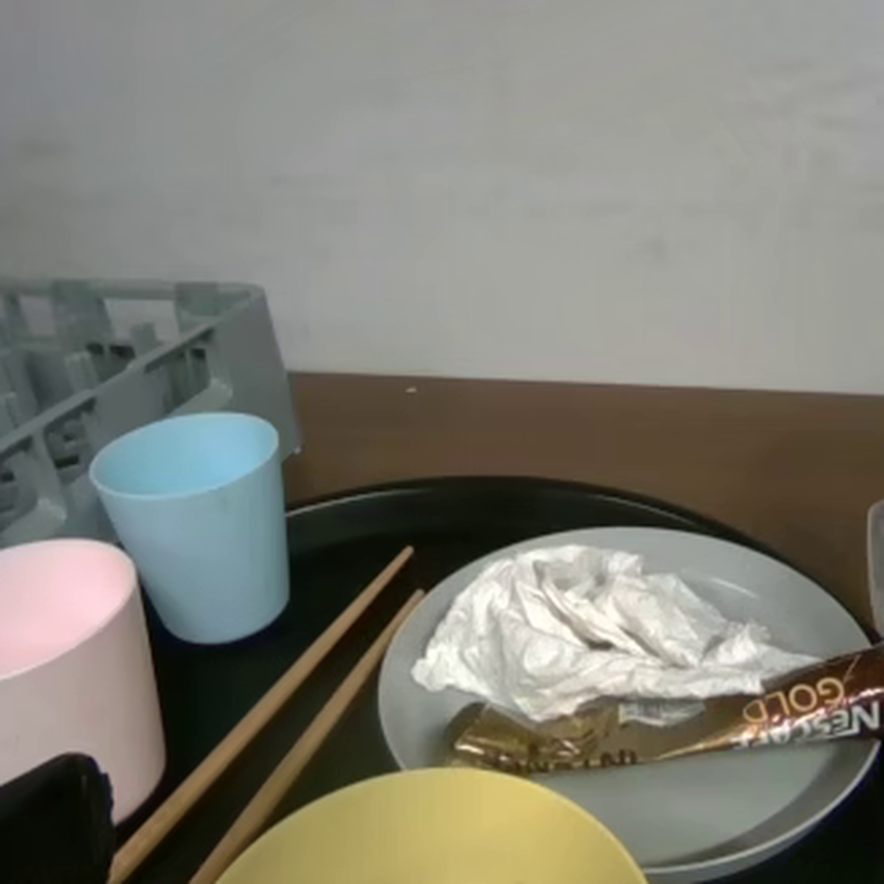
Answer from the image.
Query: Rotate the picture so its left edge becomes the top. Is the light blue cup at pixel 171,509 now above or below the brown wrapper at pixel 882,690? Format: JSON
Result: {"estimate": "above"}
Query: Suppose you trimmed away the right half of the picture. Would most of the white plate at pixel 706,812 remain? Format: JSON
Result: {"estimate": "no"}
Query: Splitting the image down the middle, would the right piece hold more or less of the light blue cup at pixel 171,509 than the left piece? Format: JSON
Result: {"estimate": "less"}
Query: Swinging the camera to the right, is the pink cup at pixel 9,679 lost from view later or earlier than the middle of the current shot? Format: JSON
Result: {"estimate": "earlier"}
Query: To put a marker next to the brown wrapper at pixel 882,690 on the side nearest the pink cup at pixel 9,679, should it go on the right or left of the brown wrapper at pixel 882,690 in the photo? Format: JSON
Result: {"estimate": "left"}
